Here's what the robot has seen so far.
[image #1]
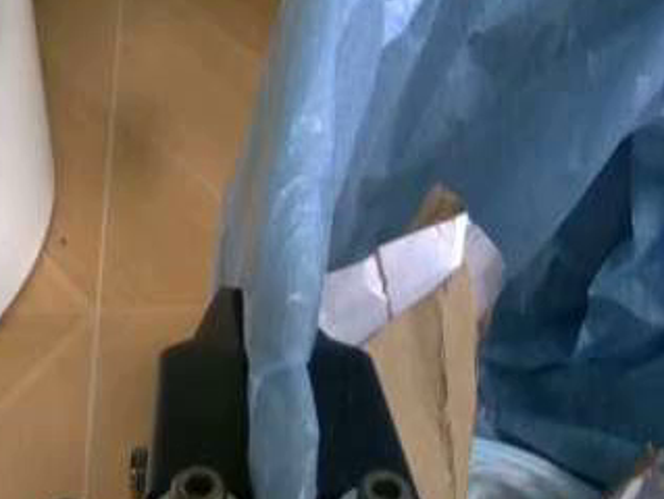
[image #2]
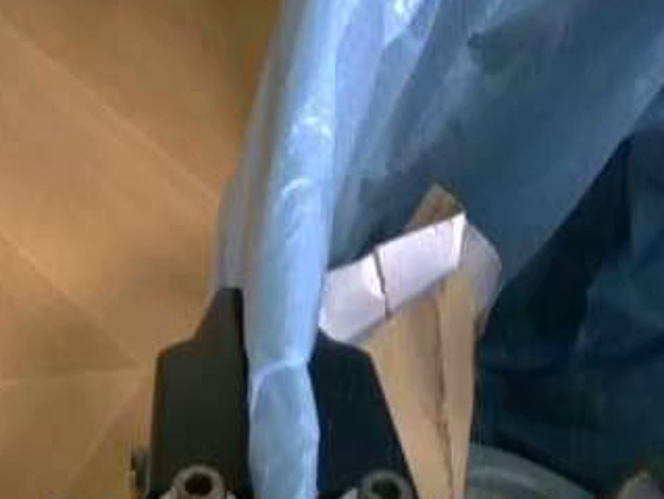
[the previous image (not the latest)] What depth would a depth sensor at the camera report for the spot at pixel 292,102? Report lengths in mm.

112

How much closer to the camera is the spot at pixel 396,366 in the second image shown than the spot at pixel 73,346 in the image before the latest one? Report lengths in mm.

354

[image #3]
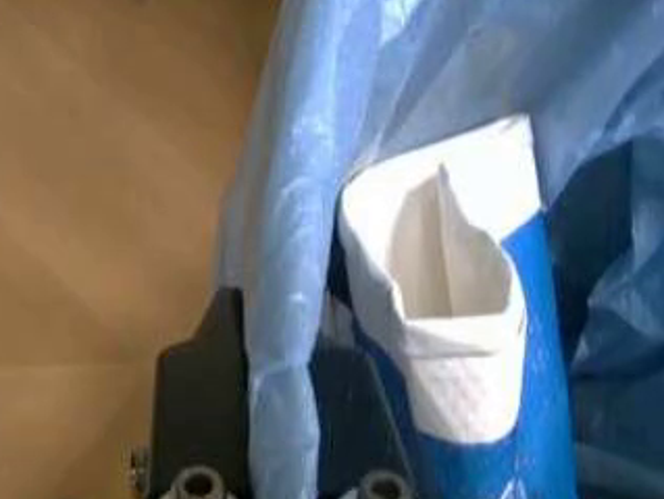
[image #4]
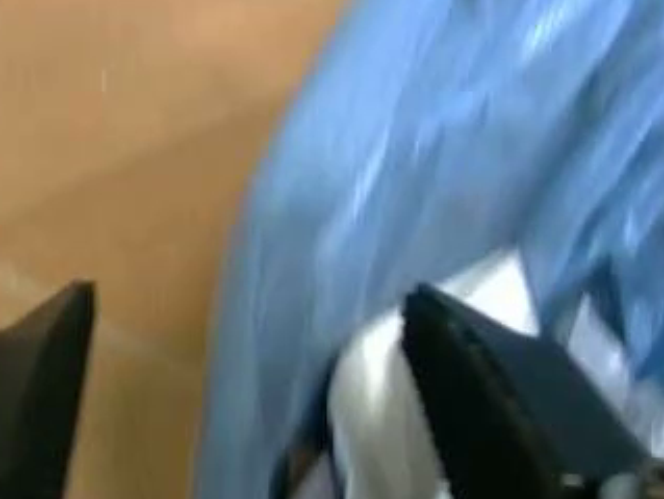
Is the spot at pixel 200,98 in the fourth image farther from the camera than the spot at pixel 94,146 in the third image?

nope

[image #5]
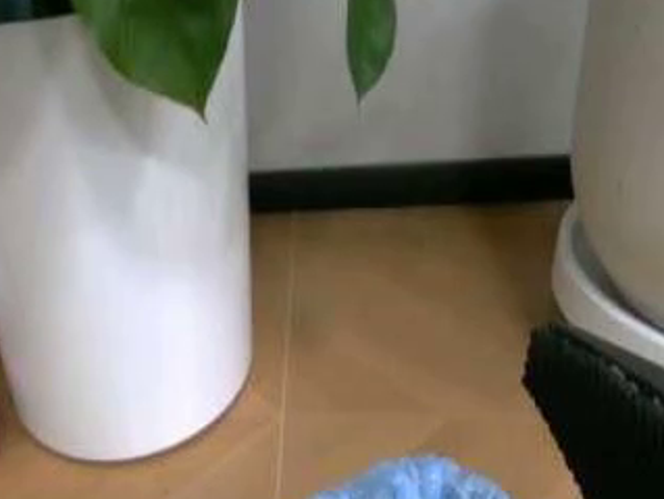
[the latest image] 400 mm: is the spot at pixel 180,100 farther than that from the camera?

yep

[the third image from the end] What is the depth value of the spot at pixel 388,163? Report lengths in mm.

175

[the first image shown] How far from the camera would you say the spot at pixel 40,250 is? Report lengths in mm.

552

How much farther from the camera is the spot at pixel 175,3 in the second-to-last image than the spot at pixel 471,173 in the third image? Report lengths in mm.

258

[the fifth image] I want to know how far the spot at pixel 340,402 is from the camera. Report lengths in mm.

855

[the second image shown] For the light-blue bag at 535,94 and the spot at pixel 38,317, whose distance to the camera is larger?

spot at pixel 38,317

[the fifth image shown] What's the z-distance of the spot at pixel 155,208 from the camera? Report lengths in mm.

691

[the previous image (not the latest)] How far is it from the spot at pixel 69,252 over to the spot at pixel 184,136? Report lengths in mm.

88

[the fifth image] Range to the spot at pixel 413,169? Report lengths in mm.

1210

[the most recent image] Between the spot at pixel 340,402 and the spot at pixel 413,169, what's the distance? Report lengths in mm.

448

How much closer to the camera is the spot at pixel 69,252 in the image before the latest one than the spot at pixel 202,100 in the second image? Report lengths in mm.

267

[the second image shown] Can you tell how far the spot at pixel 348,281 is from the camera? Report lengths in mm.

162

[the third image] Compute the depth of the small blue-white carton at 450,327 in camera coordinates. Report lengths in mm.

152

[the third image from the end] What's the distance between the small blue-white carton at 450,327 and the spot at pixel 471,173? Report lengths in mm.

43

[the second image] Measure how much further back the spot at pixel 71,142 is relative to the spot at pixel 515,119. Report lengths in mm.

368

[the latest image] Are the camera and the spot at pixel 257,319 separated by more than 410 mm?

yep

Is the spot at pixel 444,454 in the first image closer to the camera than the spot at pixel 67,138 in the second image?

yep

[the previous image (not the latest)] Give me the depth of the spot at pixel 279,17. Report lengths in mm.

452

